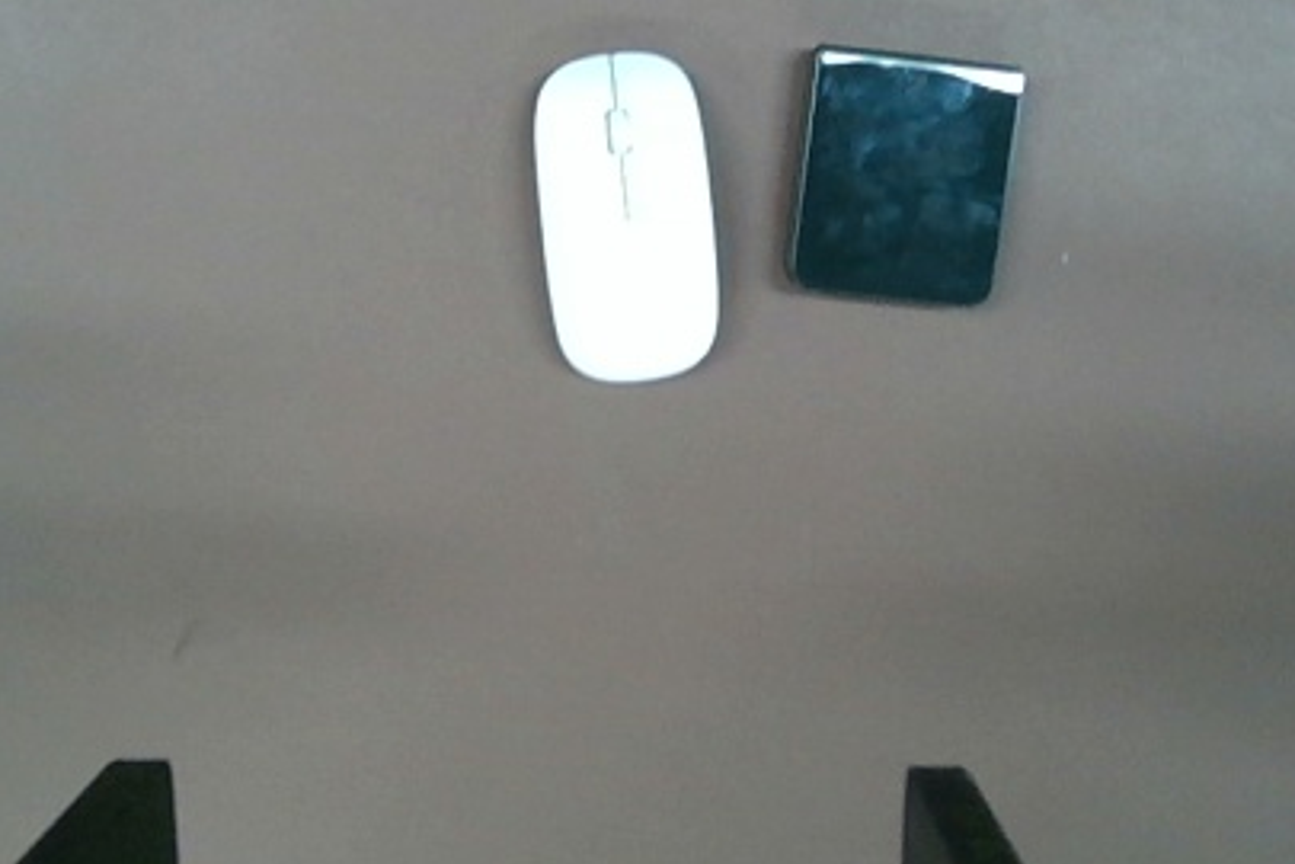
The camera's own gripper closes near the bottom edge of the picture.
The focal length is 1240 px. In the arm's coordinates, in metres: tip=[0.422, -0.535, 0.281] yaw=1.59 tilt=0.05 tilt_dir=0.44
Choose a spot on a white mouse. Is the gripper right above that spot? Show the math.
White mouse: at (625, 196)
Going straight down, the gripper lands at: (575, 438)
Error right in the picture ≈ 0.020 m
Error up in the picture ≈ 0.086 m
Picture right, in the arm's axes = (cos(yaw), sin(yaw)) = (cos(1.59), sin(1.59)) = (-0.019, 1.000)
Picture up, in the arm's axes = (-sin(yaw), cos(yaw)) = (-1.000, -0.019)
Move = error right × picture right + error up × picture up = 0.020 × (-0.019, 1.000) + 0.086 × (-1.000, -0.019) = (-0.086, 0.018) m
New position = tip + move = (0.422, -0.535) + (-0.086, 0.018) = (0.336, -0.517) m
Length of the move = √((-0.086)² + 0.018²) = 0.088 m
Lined up (within 0.02 m)? 0.088 ≥ 0.02, so no
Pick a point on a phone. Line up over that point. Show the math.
Phone: at (909, 132)
Going straight down, the gripper lands at: (575, 438)
Error right in the picture ≈ 0.118 m
Error up in the picture ≈ 0.106 m
Picture right, in the arm's axes = (cos(yaw), sin(yaw)) = (cos(1.59), sin(1.59)) = (-0.019, 1.000)
Picture up, in the arm's axes = (-sin(yaw), cos(yaw)) = (-1.000, -0.019)
Move = error right × picture right + error up × picture up = 0.118 × (-0.019, 1.000) + 0.106 × (-1.000, -0.019) = (-0.108, 0.116) m
New position = tip + move = (0.422, -0.535) + (-0.108, 0.116) = (0.314, -0.419) m
Length of the move = √((-0.108)² + 0.116²) = 0.158 m
Already lined up (within 0.02 m)? 0.158 ≥ 0.02, so no
